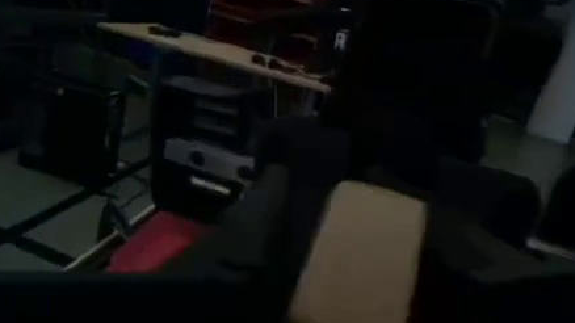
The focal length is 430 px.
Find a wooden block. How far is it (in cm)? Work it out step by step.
Location: (355, 256)
Opposite edges: (308, 261), (415, 281)
Apparent size = sqrt((415 - 308)**2 + (281 - 261)**2) = 109 px
Physical size ~ 1.7 cm
Distance = focal length * physical size / apparent size = 430 * 1.7 / 109 = 6.7 cm
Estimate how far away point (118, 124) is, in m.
2.359
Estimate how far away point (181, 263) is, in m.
0.061
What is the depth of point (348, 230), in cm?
7.3
